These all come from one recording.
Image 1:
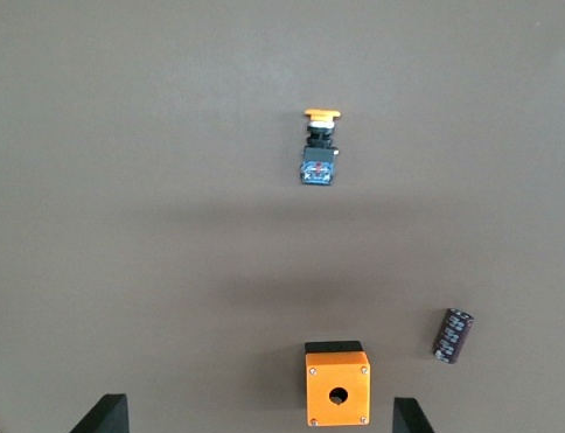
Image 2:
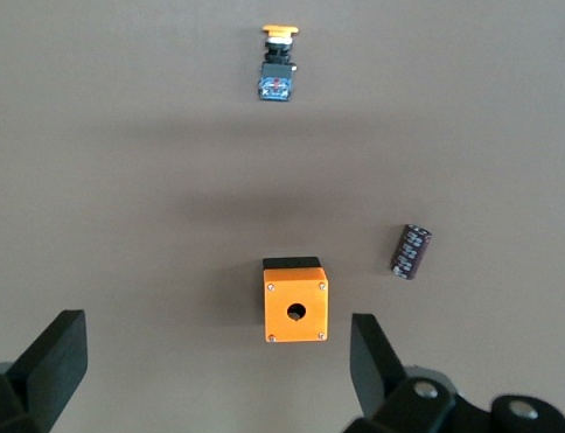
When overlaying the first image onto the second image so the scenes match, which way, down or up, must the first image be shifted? up
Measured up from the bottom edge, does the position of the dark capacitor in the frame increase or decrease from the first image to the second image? increase
